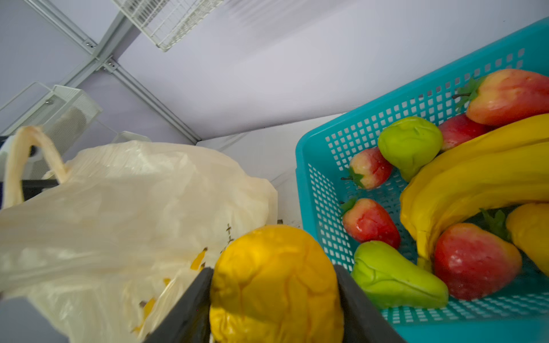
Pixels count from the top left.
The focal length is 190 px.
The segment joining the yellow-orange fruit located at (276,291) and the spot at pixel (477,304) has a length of 24.0 centimetres.
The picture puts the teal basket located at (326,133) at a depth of 32.0 centimetres.
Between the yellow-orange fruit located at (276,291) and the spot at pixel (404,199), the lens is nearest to the yellow-orange fruit located at (276,291).
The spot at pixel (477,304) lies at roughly 18.4 centimetres from the camera.
